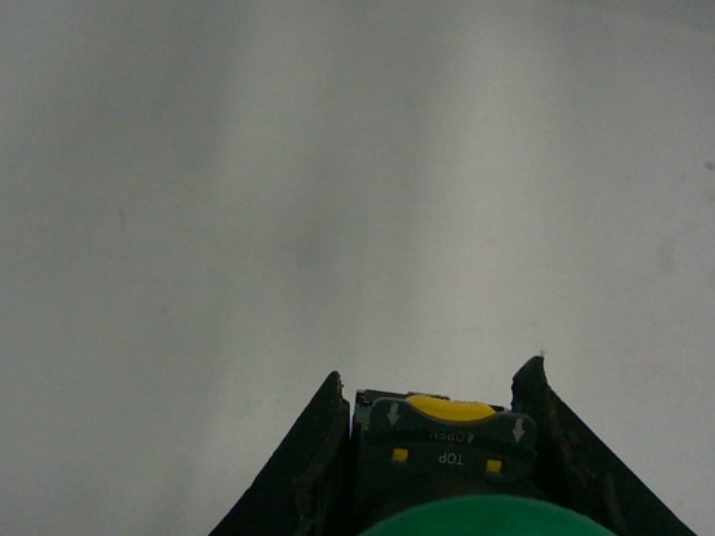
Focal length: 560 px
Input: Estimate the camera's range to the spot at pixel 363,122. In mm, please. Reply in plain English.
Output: I'd say 260 mm.
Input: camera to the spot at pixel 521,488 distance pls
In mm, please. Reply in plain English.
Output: Depth: 78 mm.
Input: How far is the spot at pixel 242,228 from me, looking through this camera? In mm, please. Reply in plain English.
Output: 234 mm or so.
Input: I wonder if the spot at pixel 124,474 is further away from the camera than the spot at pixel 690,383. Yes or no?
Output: no
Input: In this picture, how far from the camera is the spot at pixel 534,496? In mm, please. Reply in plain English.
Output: Around 78 mm.
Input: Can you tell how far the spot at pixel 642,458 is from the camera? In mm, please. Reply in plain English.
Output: I'd say 218 mm.
